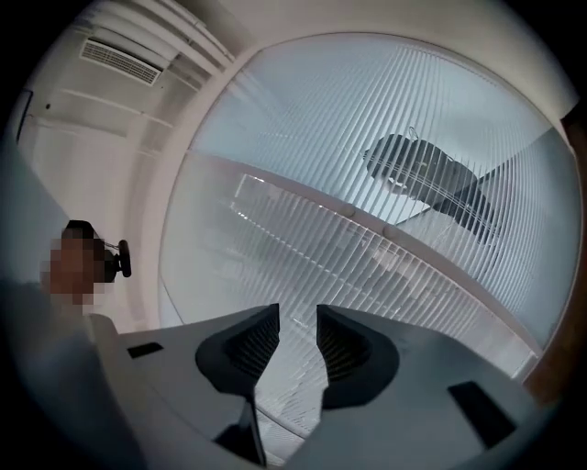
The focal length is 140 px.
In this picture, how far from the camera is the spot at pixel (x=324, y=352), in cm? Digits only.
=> 8.5
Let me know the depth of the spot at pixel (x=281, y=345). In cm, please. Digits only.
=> 37.4
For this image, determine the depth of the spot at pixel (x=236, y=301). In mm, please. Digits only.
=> 453
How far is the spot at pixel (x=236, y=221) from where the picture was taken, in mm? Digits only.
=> 456
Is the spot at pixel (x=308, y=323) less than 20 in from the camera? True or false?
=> True
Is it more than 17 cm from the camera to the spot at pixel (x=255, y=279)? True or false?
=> True
